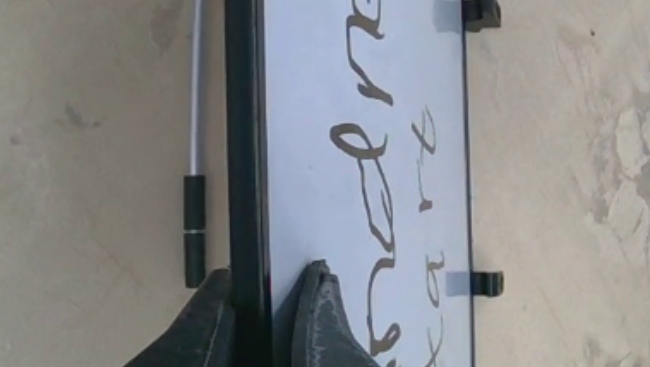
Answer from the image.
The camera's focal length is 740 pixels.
The point at (146, 189): more than 20 inches from the lens or not? Yes or no? -> No
Which lies at the greater depth: the point at (204, 239) or the point at (630, 18)? -> point at (630, 18)
How much distance lies between the point at (606, 117) and the point at (138, 234), point to point, in inches? Number only. -> 11.9
The point at (42, 366) is how far from the camera, in inches? Number only. -> 13.1
Depth reading at the point at (138, 234), in inches? Number only. -> 13.8
Which of the point at (304, 355) and the point at (606, 117) is the camera farther from? -> point at (606, 117)
Straight-line distance, the point at (204, 239) to the point at (630, 18), in inches? Number only. -> 12.5
